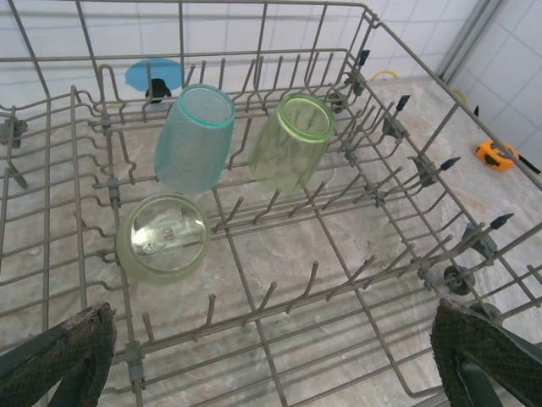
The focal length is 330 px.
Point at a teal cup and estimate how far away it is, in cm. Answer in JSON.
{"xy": [196, 136], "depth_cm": 30.4}
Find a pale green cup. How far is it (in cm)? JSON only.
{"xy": [292, 140], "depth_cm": 33.2}
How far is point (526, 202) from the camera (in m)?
0.519
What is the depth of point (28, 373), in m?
0.063
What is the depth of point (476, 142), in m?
0.597
